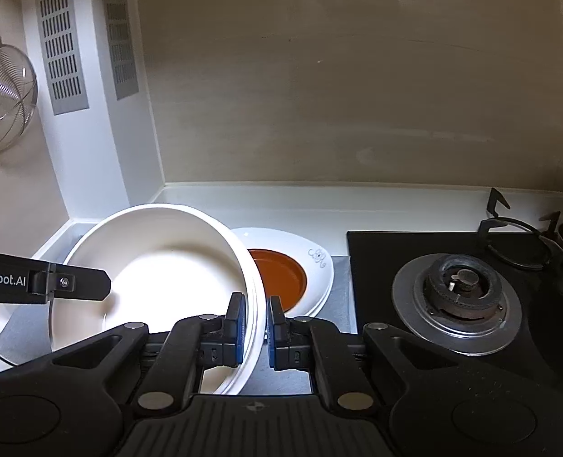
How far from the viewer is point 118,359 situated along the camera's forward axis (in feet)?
0.222

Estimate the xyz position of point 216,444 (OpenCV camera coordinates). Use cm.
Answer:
(-1.0, 3.5, 4.6)

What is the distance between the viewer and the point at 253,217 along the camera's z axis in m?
0.638

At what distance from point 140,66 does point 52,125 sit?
0.189 m

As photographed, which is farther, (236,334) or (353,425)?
(236,334)

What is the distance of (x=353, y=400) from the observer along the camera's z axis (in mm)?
58

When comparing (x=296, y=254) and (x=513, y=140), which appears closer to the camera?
(x=296, y=254)

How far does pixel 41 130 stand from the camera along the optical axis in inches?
17.50

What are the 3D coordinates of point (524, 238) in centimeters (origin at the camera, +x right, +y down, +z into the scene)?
(46.7, 2.1, 52.4)

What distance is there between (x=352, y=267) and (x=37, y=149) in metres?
0.544

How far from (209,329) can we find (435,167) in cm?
60.7

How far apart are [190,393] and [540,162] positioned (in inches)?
30.63

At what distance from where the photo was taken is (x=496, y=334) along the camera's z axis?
35.3 centimetres

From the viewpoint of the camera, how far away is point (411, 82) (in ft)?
1.691

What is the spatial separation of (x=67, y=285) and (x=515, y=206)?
2.415 ft

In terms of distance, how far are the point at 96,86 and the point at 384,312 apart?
51.7cm

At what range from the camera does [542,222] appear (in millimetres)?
559

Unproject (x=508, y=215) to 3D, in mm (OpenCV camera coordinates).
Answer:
(463, -25, 573)

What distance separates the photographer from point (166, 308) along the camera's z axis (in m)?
0.165

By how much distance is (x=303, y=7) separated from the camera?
0.465 meters

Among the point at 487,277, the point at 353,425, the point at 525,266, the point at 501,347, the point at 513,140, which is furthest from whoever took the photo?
the point at 513,140

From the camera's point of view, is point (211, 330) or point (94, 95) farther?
point (94, 95)

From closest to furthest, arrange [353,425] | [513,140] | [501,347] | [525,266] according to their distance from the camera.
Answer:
[353,425] → [501,347] → [525,266] → [513,140]
